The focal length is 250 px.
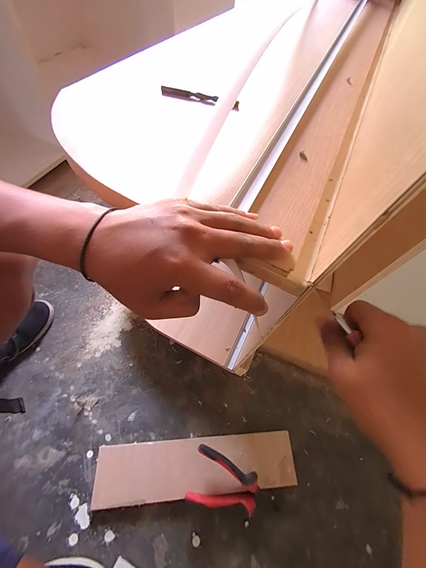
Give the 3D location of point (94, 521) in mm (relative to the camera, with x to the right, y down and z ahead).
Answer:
(-218, 435, 504)

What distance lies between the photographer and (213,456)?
1.703 feet

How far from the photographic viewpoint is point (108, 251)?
17.2 cm

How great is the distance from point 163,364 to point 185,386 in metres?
0.075

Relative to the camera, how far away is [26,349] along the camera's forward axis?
2.005 feet

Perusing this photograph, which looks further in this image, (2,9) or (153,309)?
(2,9)

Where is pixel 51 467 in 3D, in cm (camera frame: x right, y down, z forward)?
(-31.8, 36.0, 53.4)

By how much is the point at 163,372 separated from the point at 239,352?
19.4 centimetres

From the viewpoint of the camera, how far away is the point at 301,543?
20.27 inches

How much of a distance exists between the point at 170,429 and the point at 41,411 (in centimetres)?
28.3

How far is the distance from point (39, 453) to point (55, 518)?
4.49 inches

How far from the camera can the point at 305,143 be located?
296 mm

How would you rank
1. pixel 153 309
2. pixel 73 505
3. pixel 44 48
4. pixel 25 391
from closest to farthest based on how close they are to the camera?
pixel 153 309 < pixel 73 505 < pixel 25 391 < pixel 44 48

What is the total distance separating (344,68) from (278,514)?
87.2cm

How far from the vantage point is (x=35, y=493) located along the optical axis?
1.692 feet

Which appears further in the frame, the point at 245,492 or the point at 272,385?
the point at 272,385

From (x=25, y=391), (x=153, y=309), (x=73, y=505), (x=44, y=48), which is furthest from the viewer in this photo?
(x=44, y=48)

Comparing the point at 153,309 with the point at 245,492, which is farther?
the point at 245,492

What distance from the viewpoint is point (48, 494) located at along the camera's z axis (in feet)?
1.700

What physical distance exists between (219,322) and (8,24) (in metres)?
1.066

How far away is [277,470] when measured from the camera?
546 mm

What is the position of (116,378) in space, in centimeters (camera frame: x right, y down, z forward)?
(-22.8, 21.8, 61.5)

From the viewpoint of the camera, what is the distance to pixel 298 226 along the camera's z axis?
23.0 centimetres
